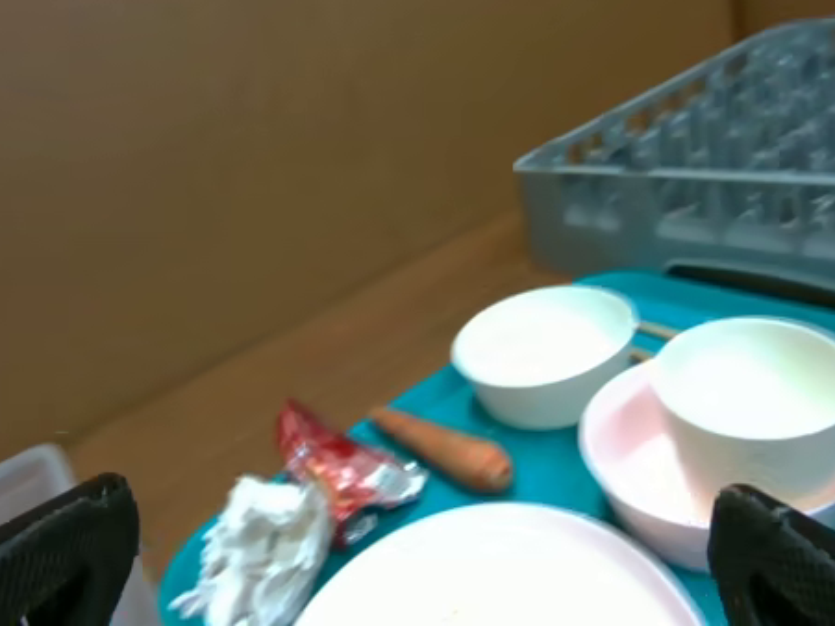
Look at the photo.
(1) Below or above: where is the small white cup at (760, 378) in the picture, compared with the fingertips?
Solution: above
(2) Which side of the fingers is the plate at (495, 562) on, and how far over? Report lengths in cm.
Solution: 3.4 cm to the right
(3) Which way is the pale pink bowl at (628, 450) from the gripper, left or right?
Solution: right
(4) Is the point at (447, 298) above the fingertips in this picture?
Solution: yes
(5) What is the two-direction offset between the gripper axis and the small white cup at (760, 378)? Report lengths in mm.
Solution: 145 mm to the right / 74 mm down
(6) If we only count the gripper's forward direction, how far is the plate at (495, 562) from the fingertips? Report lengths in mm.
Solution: 136 mm
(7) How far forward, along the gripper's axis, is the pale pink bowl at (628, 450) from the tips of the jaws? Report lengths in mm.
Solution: 184 mm
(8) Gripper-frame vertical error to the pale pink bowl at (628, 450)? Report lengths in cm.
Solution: 14.6 cm down
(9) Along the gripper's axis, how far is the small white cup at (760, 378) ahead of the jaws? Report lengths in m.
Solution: 0.146 m
